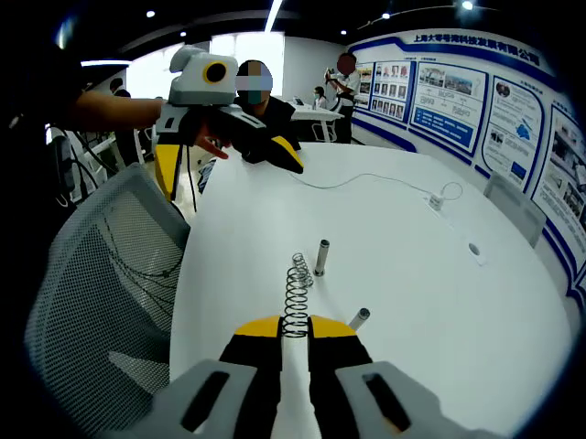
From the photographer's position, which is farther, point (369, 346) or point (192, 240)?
point (192, 240)

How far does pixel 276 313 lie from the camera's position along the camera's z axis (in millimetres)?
215

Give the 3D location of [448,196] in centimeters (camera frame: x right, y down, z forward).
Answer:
(52.8, -10.7, 51.4)

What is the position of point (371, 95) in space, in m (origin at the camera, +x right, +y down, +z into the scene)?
(1.451, -2.549, 2.910)

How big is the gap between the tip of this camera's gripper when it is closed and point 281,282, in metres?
0.129

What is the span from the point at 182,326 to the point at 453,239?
1.756 ft

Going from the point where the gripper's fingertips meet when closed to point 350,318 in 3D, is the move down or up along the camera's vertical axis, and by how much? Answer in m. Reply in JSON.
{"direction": "down", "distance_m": 0.052}

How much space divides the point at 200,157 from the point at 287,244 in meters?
3.172

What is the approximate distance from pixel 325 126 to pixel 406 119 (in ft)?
4.709

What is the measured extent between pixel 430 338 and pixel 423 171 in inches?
28.28

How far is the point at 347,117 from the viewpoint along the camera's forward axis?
2214mm

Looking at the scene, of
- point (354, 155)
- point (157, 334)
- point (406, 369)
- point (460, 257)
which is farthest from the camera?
point (354, 155)

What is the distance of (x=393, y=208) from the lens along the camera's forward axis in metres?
0.411

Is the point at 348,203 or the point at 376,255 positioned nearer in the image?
the point at 376,255

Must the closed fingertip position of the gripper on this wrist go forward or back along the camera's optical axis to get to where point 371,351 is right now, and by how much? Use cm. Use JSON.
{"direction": "forward", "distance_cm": 5.2}

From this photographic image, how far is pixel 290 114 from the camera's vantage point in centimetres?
99.9

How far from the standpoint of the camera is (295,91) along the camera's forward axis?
372.4cm

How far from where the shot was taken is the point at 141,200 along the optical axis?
23.9 centimetres

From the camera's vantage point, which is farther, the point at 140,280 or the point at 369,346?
the point at 140,280

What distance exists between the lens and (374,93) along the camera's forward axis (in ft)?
9.165

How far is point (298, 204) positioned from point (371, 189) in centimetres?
21.3

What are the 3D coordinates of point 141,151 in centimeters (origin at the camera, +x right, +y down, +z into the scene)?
(-279.5, -136.3, 244.9)

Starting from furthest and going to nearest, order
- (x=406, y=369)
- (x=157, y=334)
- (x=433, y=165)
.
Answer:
(x=433, y=165)
(x=157, y=334)
(x=406, y=369)

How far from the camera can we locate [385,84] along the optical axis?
2413 mm

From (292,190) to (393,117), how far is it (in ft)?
10.369

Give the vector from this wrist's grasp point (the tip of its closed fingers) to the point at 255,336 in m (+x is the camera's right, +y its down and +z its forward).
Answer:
(-0.023, -0.011, -0.047)

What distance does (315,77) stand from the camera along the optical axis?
3.540 m
